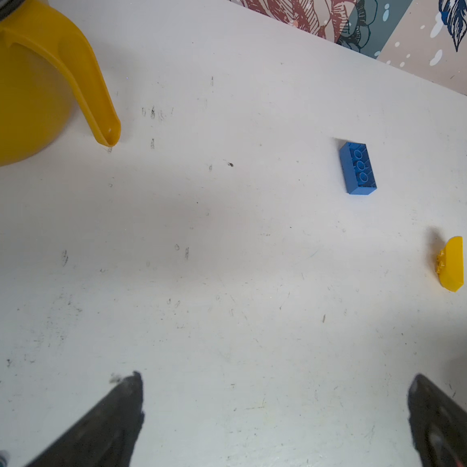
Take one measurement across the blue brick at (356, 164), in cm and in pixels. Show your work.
Actual size: about 7.1 cm
Edges: (351, 142), (363, 194)
Size in pixels = sqrt((363 - 351)^2 + (194 - 142)^2) = 53 px
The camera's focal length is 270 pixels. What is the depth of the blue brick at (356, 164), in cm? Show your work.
Distance = focal length * actual size / size in pixels = 270 * 7.1 / 53 = 36.2 cm
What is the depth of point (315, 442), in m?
0.255
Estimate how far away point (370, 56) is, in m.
0.509
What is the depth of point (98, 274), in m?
0.234
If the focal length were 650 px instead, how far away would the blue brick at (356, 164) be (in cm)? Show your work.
Distance = focal length * actual size / size in pixels = 650 * 7.1 / 53 = 87.1 cm
